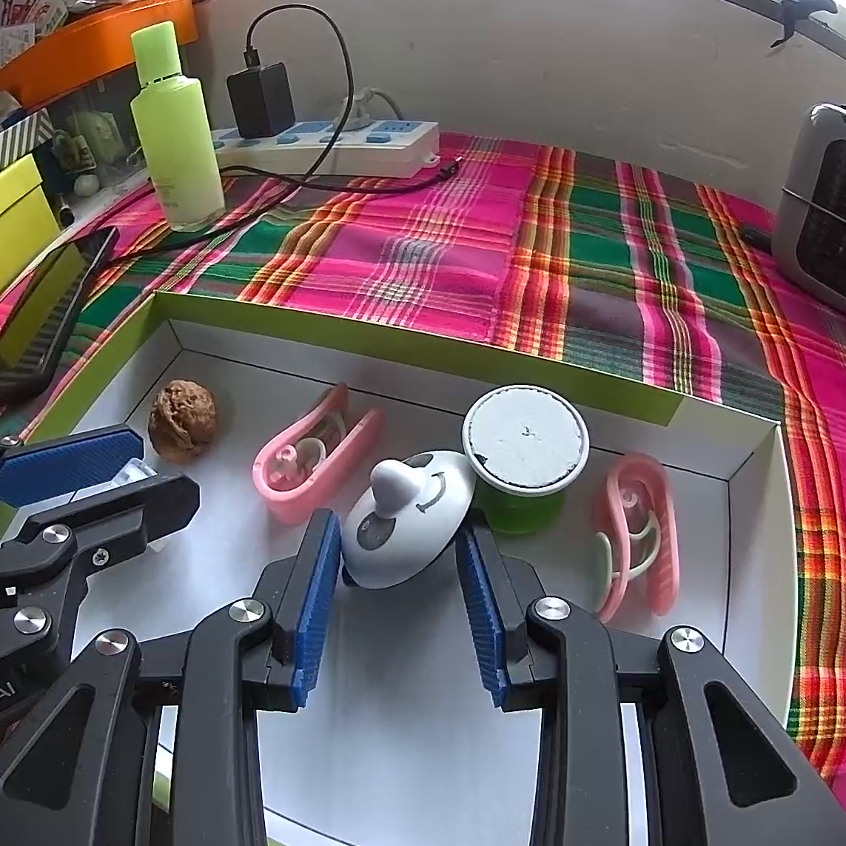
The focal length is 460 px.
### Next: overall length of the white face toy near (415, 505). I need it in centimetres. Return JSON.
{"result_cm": 4.0}

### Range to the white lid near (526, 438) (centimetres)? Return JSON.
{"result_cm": 11.4}

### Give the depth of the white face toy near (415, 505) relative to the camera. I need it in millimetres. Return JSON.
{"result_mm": 106}

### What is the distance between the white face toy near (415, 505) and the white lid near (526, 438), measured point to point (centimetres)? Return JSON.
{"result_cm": 3.4}

